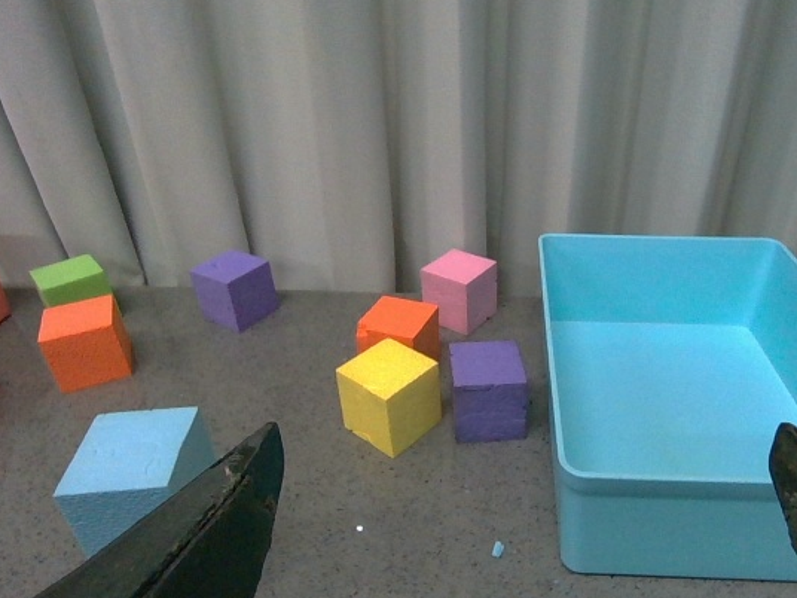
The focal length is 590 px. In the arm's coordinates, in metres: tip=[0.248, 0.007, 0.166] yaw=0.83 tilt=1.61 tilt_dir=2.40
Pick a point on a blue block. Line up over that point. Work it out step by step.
Blue block: at (136, 455)
Going straight down, the gripper lands: below the picture
Gap right in the picture ≈ -0.200 m
Gap up in the picture ≈ 0.176 m
Picture right, in the arm's axes = (cos(yaw), sin(yaw)) = (cos(0.83), sin(0.83)) = (0.675, 0.738)
Picture up, in the arm's axes = (-sin(yaw), cos(yaw)) = (-0.738, 0.675)
Move = gap right × picture right + gap up × picture up = -0.200 × (0.675, 0.738) + 0.176 × (-0.738, 0.675) = (-0.265, -0.029) m
Target = tip + move = (0.248, 0.007) + (-0.265, -0.029) = (-0.017, -0.022) m
Length of the move = √((-0.265)² + (-0.029)²) = 0.267 m
Lined up before the move (within 0.02 m)? 0.267 ≥ 0.02, so no
